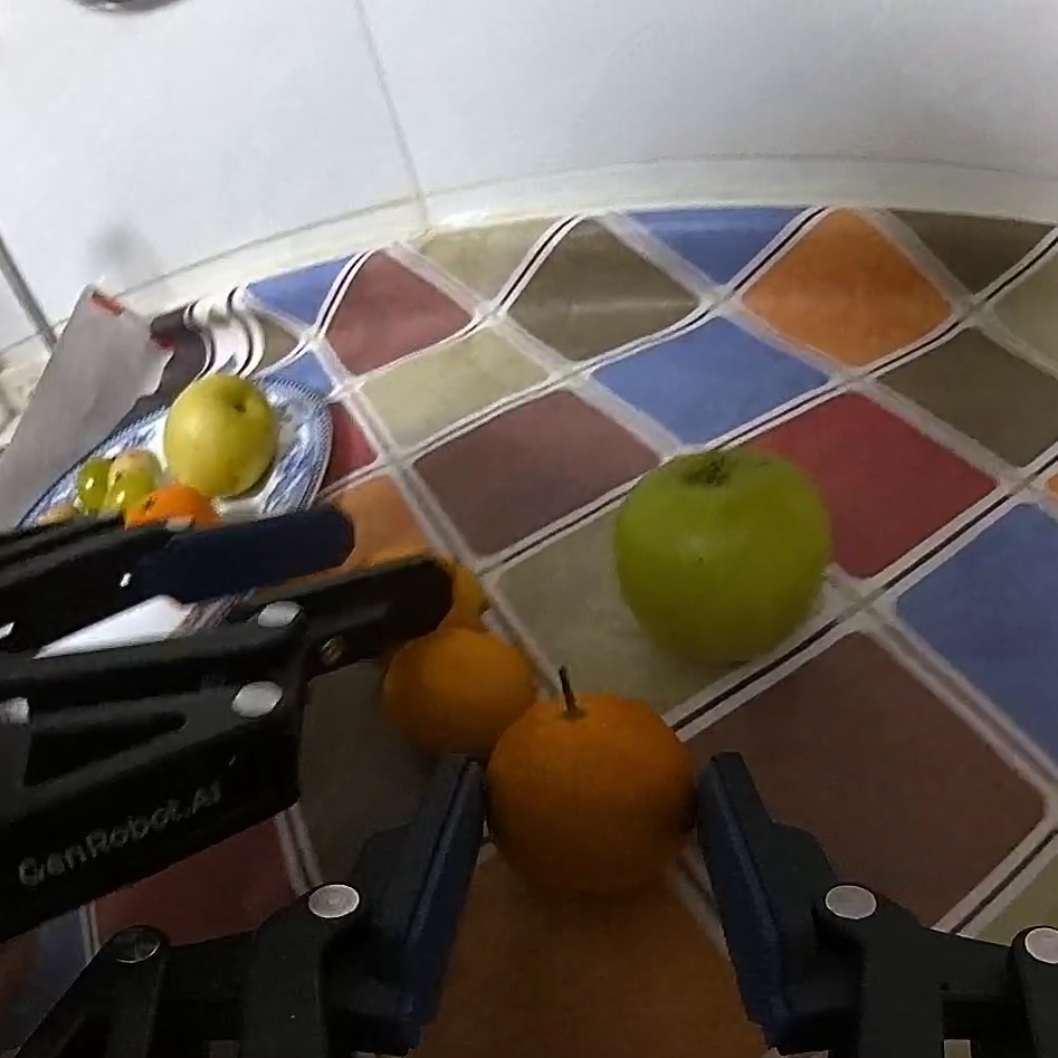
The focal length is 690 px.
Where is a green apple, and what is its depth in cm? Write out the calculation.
Location: (720, 535)
Endpoints: (616, 555), (829, 555)
Apparent span = 829 - 616 = 213 px
Actual span: about 4.7 cm
Depth = focal length * actual span / apparent span = 690 * 4.7 / 213 = 15.2 cm
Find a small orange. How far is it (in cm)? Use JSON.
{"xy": [453, 692], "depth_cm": 14.1}
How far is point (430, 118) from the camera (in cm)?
26.8
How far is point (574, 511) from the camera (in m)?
0.212
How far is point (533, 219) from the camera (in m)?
0.281
